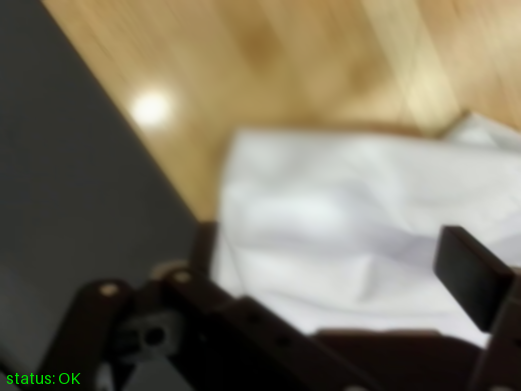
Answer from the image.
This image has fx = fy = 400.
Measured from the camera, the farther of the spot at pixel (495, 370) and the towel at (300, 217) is the towel at (300, 217).
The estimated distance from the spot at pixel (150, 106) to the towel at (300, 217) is 13.3 centimetres.
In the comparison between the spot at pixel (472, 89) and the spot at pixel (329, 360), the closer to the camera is the spot at pixel (329, 360).
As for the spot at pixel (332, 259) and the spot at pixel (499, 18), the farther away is the spot at pixel (332, 259).
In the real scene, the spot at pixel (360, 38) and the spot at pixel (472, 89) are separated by 7.7 centimetres, point to point.
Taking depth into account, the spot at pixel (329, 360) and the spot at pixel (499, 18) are 24.0 centimetres apart.
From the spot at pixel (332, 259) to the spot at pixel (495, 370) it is 21.2 centimetres.
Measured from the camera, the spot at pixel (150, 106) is 28.6 centimetres away.
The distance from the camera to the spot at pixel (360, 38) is 24.6 centimetres.
